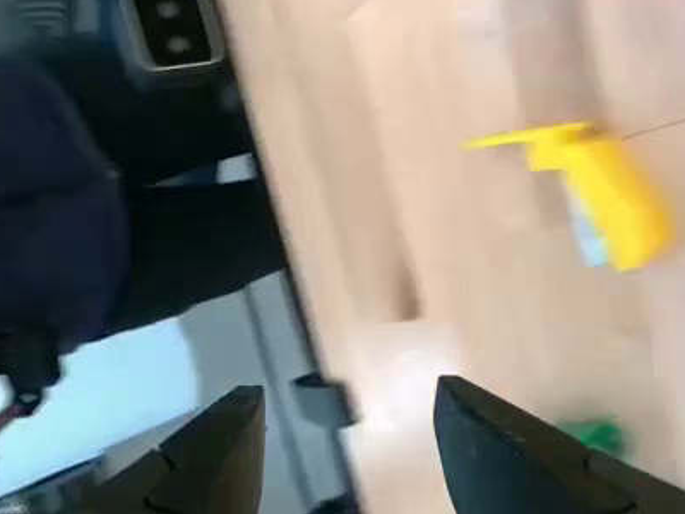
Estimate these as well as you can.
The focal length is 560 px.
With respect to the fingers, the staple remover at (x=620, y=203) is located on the right.
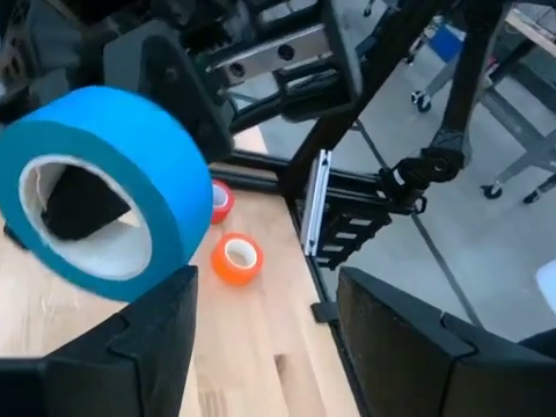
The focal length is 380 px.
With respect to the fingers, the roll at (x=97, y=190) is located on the left.
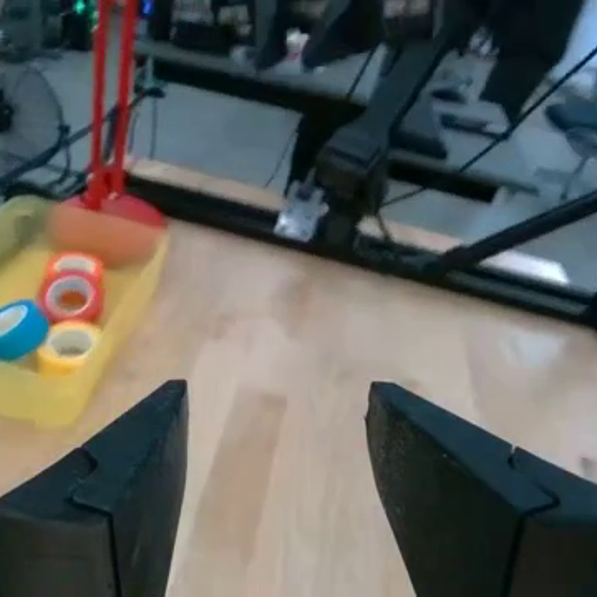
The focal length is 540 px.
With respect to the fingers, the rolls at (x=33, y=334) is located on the left.
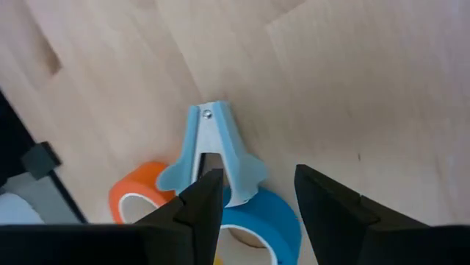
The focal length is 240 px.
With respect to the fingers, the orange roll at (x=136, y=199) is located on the left.
